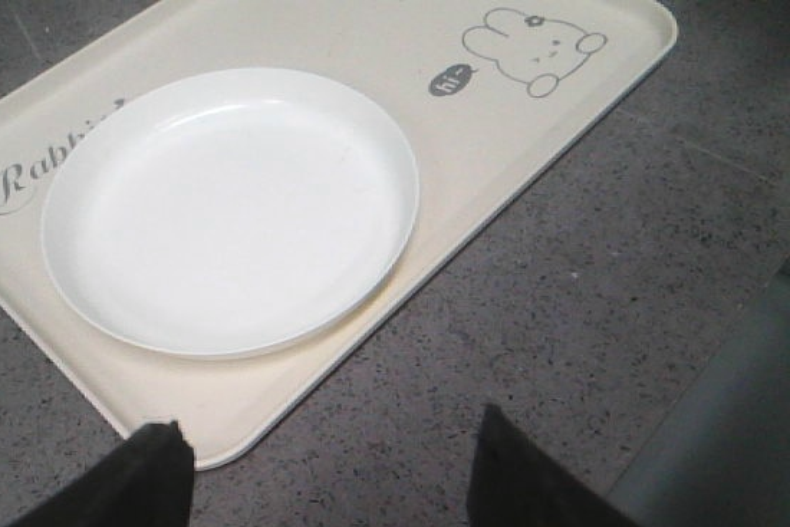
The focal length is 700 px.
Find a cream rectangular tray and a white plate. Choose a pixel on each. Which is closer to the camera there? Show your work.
Cream rectangular tray: at (453, 68), depth ≈ 41.0 cm
White plate: at (233, 211), depth ≈ 36.1 cm
Compare the depths: 36.1 < 41.0
Answer: white plate
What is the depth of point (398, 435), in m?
0.291
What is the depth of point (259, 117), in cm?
39.4
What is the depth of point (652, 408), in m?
0.288
